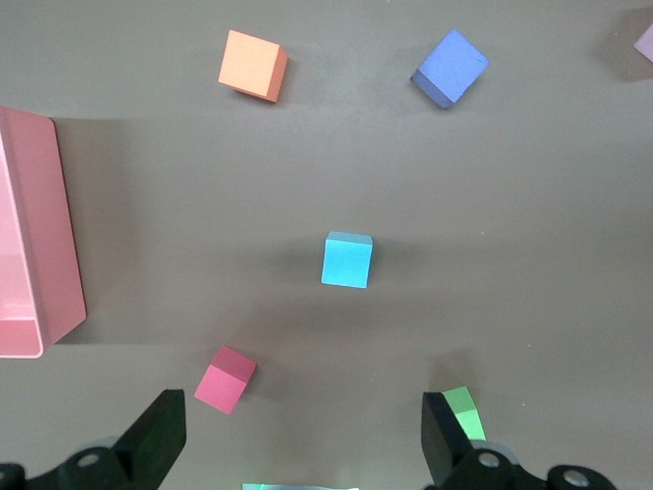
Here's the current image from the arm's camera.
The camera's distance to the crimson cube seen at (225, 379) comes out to 21.9 in.
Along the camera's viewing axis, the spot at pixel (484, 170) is 21.1 in out.
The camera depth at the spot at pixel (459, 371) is 23.7 in.
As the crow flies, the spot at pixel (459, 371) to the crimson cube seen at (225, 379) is 13.6 in.
